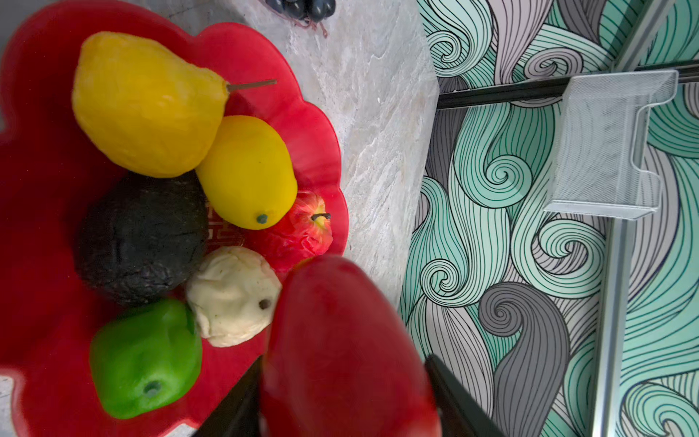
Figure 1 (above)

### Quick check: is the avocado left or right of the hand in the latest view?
left

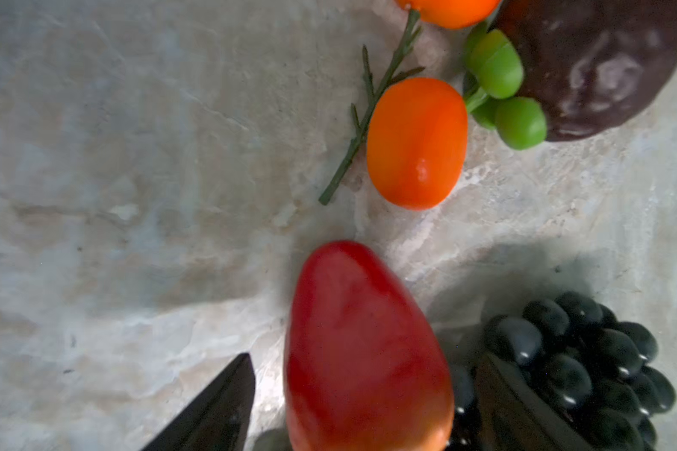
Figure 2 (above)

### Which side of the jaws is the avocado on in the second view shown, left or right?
right

